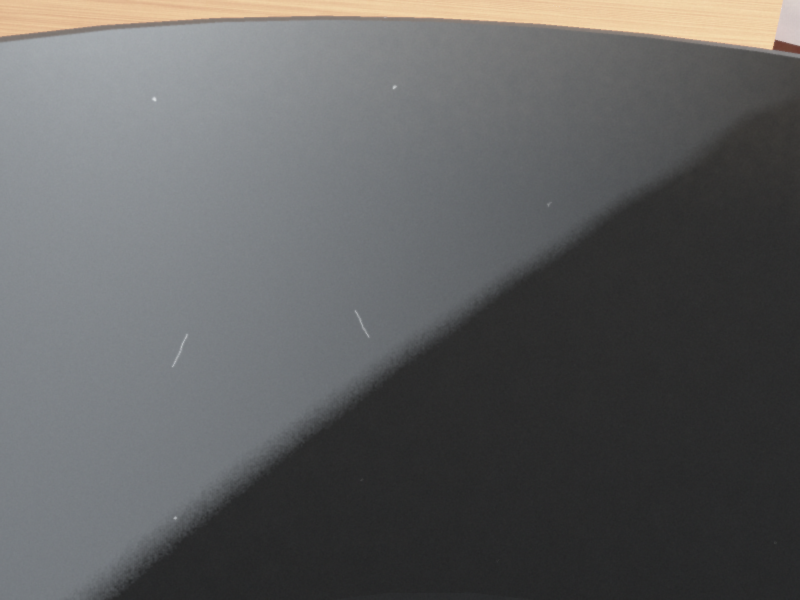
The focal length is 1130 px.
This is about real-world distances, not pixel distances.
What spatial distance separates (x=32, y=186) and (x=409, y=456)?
8.8cm

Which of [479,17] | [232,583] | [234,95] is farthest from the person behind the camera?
[479,17]

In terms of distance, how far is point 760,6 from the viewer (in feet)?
2.878

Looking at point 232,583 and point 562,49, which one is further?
point 232,583

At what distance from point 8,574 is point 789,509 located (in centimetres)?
13.1

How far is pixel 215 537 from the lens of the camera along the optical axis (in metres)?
0.202

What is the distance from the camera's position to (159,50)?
16.2 cm

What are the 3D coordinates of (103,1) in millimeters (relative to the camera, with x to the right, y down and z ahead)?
(-188, -189, 718)

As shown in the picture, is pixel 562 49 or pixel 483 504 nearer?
pixel 562 49

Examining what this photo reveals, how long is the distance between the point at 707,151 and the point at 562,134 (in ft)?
0.077

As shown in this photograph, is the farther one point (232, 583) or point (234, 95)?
point (232, 583)

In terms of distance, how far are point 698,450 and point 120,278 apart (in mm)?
105

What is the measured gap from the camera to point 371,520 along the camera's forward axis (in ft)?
0.703

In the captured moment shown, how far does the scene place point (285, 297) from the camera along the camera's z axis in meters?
0.189

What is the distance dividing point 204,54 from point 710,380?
10.1 cm

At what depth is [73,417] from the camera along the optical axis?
0.571 feet

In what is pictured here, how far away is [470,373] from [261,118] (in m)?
0.061

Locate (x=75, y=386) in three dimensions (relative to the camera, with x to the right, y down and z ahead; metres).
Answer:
(-0.049, 0.013, 0.172)

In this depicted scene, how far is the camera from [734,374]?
19.5 centimetres

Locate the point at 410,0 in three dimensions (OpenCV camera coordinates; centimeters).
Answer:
(0.7, -21.0, 79.5)

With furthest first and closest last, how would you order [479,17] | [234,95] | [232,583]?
[479,17]
[232,583]
[234,95]

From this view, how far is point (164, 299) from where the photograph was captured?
178 mm

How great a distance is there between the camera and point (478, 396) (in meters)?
0.206
